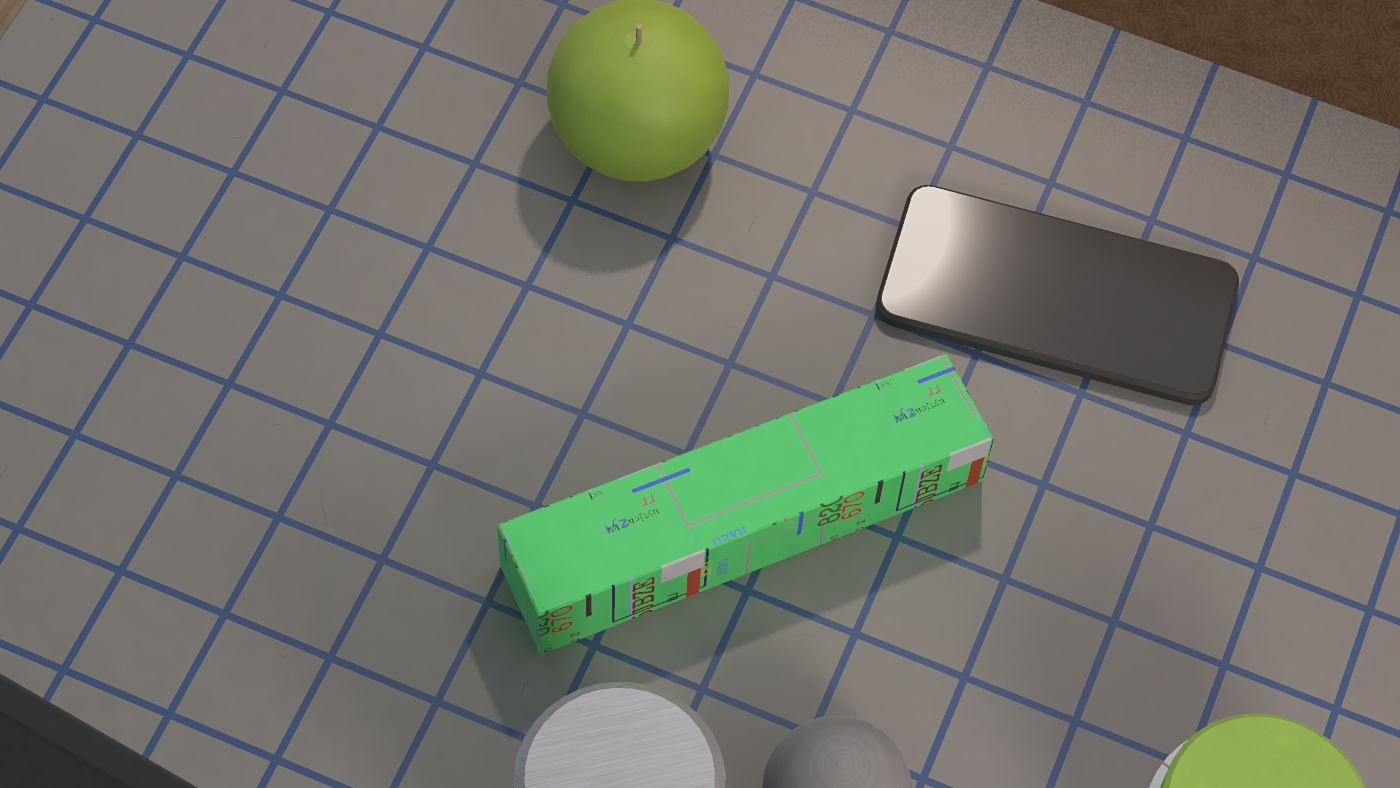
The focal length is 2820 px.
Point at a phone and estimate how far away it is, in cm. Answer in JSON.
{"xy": [1059, 294], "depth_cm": 119.2}
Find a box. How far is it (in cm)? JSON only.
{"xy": [743, 502], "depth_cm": 110.6}
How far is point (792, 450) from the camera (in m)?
1.118
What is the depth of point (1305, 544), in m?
1.148
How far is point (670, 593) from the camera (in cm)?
111.7
